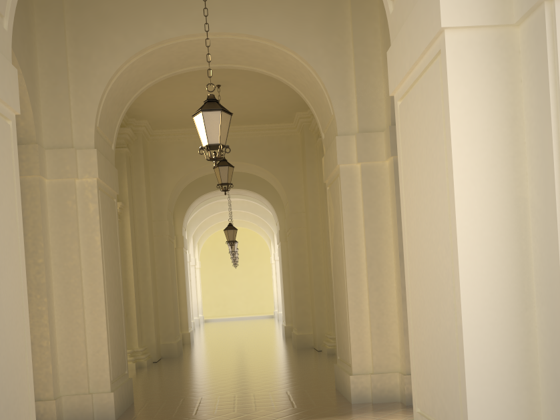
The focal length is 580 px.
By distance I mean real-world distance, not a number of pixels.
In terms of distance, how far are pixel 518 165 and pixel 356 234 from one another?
451 cm

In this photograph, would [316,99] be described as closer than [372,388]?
No

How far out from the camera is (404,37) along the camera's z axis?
5401mm

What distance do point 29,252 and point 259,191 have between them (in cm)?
1425

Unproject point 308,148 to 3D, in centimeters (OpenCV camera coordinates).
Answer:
(79, -167, 1668)

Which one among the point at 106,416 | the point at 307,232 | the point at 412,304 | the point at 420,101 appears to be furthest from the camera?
the point at 307,232

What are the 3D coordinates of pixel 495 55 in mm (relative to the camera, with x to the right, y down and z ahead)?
(1567, -1103, 4512)

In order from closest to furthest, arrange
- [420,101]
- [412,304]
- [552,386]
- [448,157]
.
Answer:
1. [552,386]
2. [448,157]
3. [420,101]
4. [412,304]

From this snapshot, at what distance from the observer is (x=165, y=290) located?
16842mm

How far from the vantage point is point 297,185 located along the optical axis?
57.5ft

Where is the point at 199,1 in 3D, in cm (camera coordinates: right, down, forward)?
(-119, -304, 916)

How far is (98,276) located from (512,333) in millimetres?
6097

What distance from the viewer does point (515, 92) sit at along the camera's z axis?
4485 mm

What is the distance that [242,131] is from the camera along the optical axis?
17543 mm

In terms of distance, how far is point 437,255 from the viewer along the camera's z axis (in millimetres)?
4730

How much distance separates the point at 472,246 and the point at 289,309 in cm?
1753

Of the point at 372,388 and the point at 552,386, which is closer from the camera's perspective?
the point at 552,386

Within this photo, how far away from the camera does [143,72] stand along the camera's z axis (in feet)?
31.9

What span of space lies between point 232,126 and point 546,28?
13706 millimetres

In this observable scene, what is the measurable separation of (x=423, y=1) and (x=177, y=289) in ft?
58.1

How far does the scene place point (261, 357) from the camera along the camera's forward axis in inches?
598

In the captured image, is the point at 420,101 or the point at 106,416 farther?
the point at 106,416

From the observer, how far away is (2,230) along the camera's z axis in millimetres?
4981
